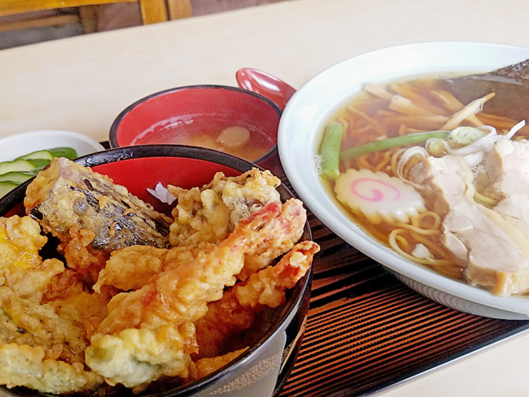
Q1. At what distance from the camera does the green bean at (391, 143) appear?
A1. 48.9 cm

